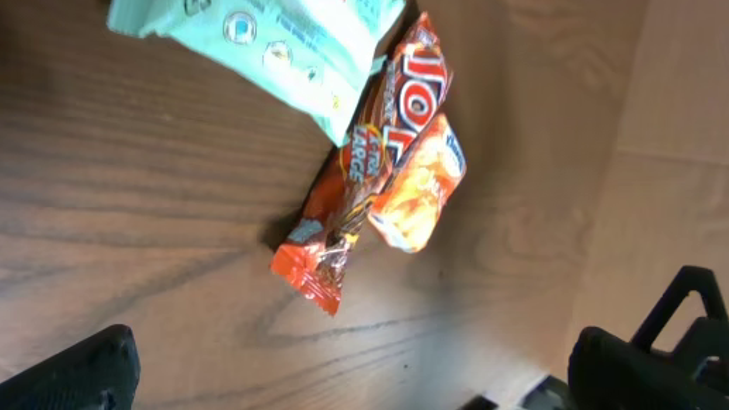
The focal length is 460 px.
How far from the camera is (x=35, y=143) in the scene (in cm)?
13.9

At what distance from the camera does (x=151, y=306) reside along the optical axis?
18.5 centimetres

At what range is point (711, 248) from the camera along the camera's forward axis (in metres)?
0.671

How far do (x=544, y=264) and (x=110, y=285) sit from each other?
1.801 ft

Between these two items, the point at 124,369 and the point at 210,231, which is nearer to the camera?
the point at 124,369

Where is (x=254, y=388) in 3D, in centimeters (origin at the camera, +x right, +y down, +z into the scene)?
(-5.8, 9.7, 24.3)

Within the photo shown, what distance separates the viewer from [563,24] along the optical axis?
0.460 m

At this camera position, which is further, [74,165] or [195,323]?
[195,323]

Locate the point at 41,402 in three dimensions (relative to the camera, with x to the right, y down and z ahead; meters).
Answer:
(-0.050, 0.031, 0.070)

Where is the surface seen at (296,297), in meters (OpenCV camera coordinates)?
(-0.037, 0.051, 0.252)

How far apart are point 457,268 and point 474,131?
11.9cm

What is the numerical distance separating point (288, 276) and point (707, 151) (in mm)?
713

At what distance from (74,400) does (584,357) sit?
3.77 inches

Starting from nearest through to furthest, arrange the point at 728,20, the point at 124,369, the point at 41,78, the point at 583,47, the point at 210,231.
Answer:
the point at 124,369 < the point at 41,78 < the point at 210,231 < the point at 583,47 < the point at 728,20

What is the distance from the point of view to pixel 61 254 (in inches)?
6.04

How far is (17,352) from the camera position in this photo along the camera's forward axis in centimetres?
15.1

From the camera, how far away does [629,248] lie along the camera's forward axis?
2.417ft

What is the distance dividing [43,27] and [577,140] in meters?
0.586

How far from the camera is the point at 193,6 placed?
147 mm

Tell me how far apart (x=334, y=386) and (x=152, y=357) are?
141 mm

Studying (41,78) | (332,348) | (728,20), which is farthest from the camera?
(728,20)

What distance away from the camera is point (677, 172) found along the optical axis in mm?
697

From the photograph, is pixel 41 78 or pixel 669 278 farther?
pixel 669 278
